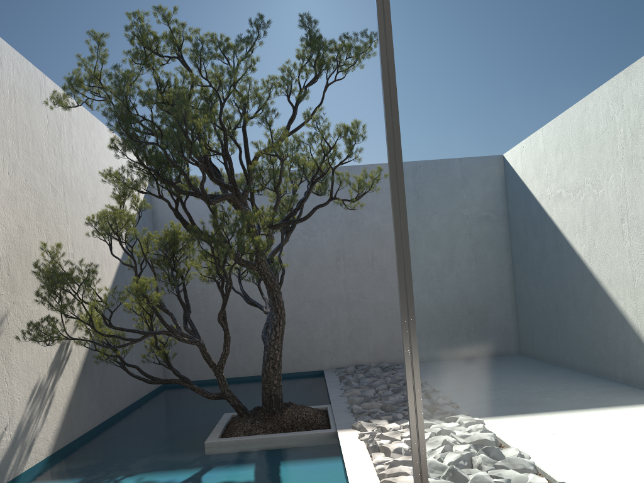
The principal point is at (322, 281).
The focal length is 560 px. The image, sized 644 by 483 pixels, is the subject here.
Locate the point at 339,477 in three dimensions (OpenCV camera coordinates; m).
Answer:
(0.11, 1.16, 3.29)

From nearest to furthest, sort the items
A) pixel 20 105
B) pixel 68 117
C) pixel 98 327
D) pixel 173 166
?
pixel 173 166 → pixel 20 105 → pixel 98 327 → pixel 68 117

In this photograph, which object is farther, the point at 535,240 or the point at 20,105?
the point at 20,105

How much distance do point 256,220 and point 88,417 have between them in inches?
98.0

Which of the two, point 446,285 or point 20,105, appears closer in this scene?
point 446,285

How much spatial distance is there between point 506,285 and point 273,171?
2.29 meters

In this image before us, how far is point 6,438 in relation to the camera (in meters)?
3.57

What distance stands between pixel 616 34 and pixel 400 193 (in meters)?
0.85

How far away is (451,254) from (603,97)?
2.26 ft

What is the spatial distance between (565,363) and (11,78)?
4.12 meters

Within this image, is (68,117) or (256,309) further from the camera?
(256,309)

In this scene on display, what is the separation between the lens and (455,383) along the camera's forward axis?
1708 mm

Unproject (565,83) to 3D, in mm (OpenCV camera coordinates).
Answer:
(760, -620, 1738)

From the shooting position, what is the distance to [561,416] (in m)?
1.72

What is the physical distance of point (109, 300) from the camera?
222 inches

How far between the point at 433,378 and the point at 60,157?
4176 mm

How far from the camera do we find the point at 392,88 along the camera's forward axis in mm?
1710

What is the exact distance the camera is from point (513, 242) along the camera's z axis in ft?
5.65

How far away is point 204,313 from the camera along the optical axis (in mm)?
7518

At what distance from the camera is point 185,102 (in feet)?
11.2

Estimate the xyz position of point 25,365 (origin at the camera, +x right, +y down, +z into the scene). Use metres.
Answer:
(-2.07, 0.58, 3.88)

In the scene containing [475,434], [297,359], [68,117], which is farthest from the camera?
[297,359]

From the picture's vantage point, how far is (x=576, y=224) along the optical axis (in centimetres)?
173
